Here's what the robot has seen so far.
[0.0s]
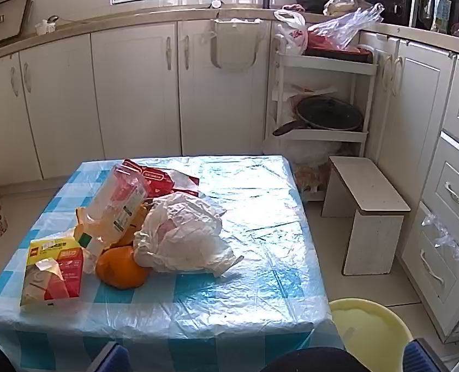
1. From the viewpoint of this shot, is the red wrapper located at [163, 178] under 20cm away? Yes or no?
No
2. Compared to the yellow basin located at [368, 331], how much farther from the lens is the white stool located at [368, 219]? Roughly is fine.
~32cm
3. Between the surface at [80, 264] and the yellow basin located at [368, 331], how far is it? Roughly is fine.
~54cm
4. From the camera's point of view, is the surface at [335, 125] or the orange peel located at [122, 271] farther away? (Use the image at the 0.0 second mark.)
The surface at [335, 125]
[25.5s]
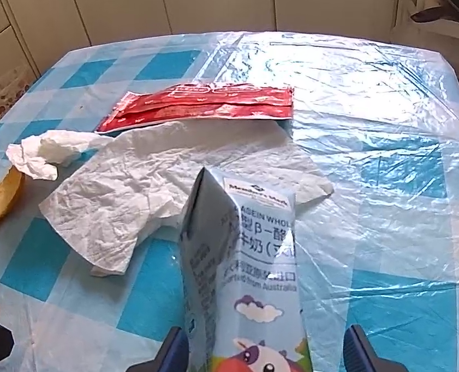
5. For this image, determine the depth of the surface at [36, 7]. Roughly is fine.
~105cm
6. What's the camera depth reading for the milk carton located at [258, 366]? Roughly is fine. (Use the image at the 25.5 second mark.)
~8cm
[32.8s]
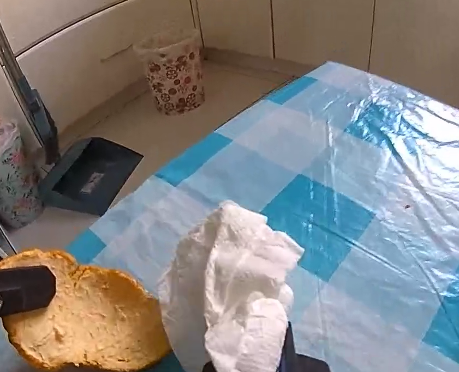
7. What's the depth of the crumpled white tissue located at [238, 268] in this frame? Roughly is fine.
~10cm
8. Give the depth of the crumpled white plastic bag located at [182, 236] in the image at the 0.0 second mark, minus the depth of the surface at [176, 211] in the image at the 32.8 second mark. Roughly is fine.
24cm
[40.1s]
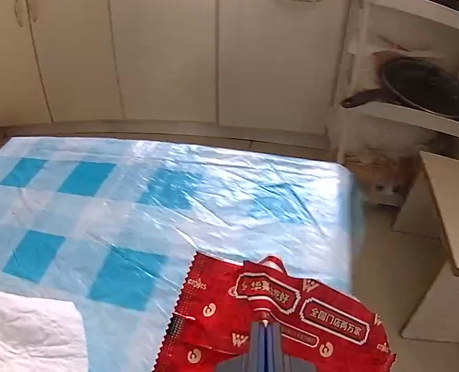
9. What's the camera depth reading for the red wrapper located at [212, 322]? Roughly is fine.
~14cm
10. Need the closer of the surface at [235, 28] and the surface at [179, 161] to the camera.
The surface at [179, 161]
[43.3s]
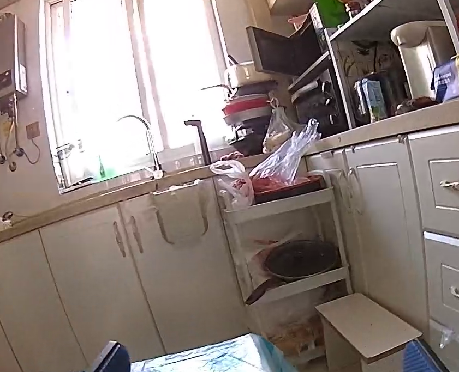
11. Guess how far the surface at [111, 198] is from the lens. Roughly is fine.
~120cm
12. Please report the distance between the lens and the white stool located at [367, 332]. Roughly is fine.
~74cm
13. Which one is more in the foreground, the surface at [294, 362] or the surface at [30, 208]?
The surface at [294, 362]
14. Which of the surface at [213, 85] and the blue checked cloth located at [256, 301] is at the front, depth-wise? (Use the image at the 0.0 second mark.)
The blue checked cloth located at [256, 301]
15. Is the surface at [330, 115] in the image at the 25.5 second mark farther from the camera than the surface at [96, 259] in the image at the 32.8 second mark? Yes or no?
Yes
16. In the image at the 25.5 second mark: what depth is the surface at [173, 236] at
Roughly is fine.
~18cm
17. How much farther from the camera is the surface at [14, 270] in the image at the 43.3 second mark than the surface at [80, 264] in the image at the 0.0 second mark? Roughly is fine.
73cm
